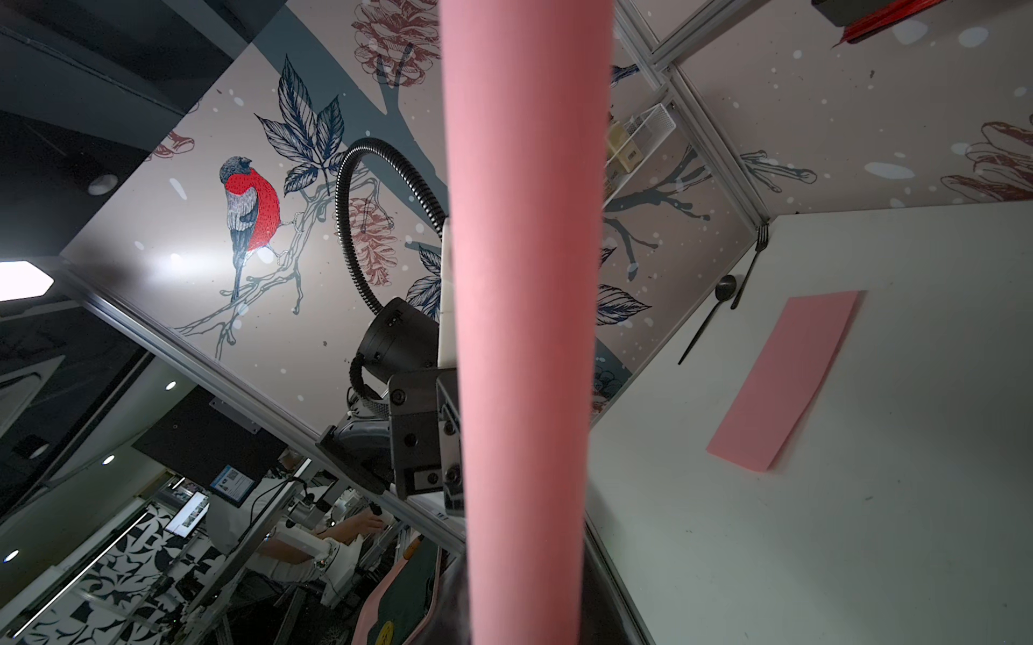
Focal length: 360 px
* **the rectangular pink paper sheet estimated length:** 30.1 cm
